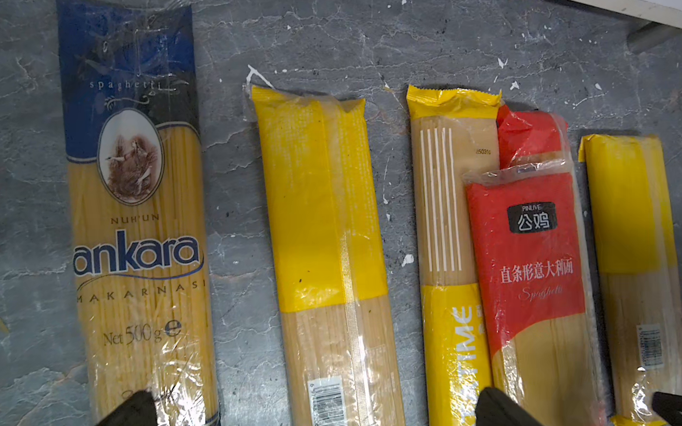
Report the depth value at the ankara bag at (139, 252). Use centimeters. 19 cm
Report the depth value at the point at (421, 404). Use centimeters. 27 cm
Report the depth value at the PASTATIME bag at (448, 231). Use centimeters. 27 cm
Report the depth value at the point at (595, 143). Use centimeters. 35 cm
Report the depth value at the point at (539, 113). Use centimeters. 30 cm
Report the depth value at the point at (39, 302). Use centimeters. 19 cm
